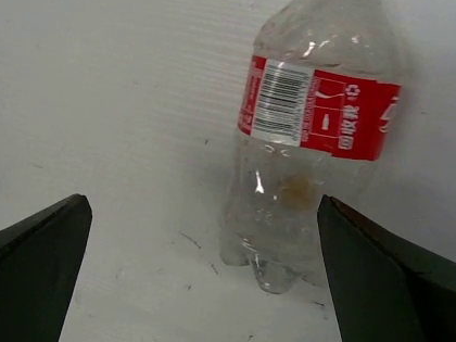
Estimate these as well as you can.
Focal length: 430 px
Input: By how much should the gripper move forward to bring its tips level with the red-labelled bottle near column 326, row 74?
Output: 4.4 centimetres
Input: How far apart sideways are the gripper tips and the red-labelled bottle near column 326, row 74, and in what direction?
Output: 4.5 centimetres to the right
